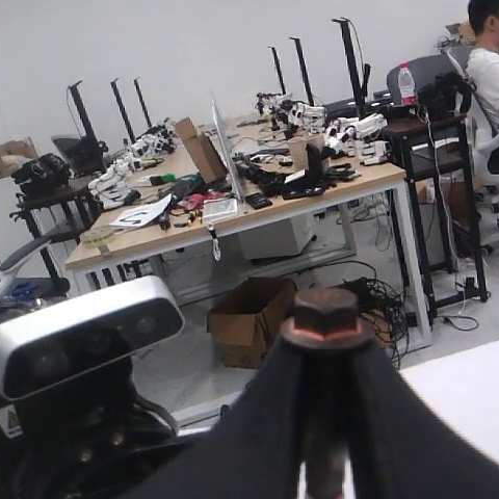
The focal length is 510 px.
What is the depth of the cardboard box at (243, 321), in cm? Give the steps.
Actual span ≈ 41.9 cm
Edges: (222, 361), (268, 277)
Span in pixels = √((268 - 222)² + (361 - 277)²) = 96 px
Distance = focal length · actual span / span in pixels = 510 · 41.9 / 96 = 222.6 cm
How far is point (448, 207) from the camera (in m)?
2.500
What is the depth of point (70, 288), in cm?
240.0
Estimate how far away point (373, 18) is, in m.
4.307
